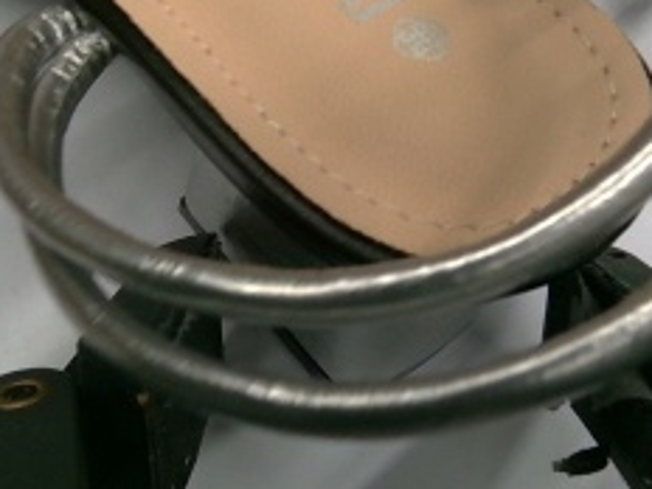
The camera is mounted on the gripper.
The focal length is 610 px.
> So how far away from us is the silver ankle strap located at (302, 285) in this picture? No need to be exact.
In camera coordinates, the silver ankle strap located at (302, 285) has a depth of 4cm.
> So how far away from us is the spot at pixel (479, 431) in this picture? No need to be exact.
In camera coordinates, the spot at pixel (479, 431) has a depth of 11cm.
> So how far away from us is the spot at pixel (403, 352) in this picture? No need to be exact.
In camera coordinates, the spot at pixel (403, 352) has a depth of 10cm.
> So how far away from us is the spot at pixel (139, 453) in this picture? No need to be exact.
In camera coordinates, the spot at pixel (139, 453) has a depth of 6cm.
